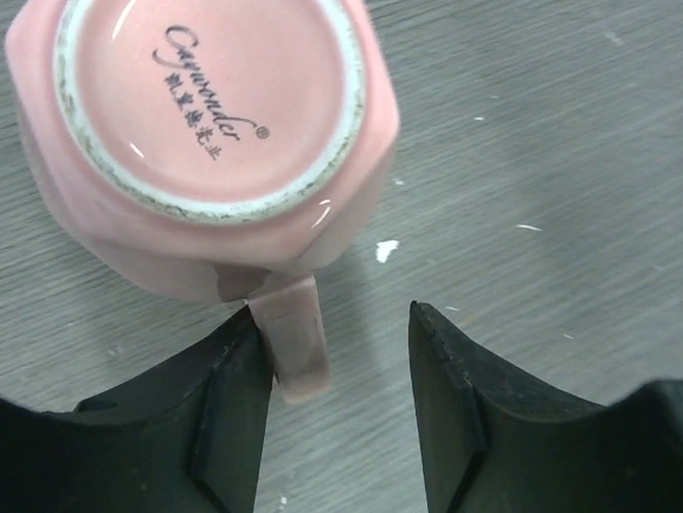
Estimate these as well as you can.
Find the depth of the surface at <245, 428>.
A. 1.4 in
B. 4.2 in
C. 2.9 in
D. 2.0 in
B. 4.2 in
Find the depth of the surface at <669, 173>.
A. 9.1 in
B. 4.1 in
A. 9.1 in
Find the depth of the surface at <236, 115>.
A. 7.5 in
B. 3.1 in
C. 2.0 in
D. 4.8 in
B. 3.1 in
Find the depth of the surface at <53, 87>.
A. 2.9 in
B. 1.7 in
A. 2.9 in
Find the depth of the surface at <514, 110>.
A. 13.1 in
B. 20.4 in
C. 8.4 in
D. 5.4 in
C. 8.4 in
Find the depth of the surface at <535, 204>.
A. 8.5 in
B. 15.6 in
A. 8.5 in
